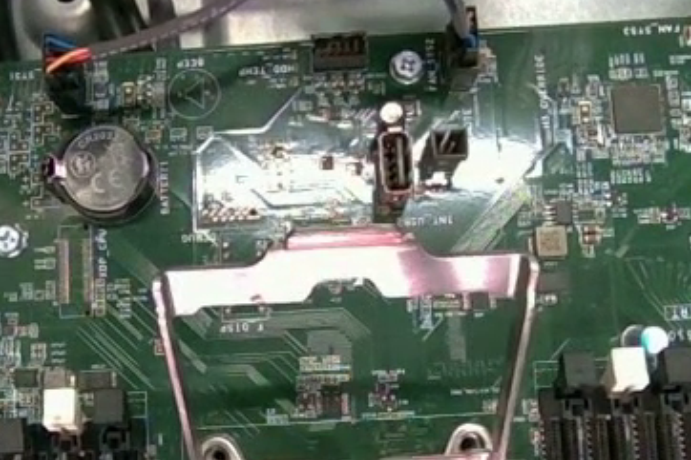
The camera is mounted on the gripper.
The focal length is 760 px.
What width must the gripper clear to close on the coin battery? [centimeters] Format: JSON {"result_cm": 2.1}
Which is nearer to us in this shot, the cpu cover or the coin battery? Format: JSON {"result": "cpu cover"}
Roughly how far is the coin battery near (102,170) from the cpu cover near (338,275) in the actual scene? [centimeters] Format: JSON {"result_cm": 7.6}
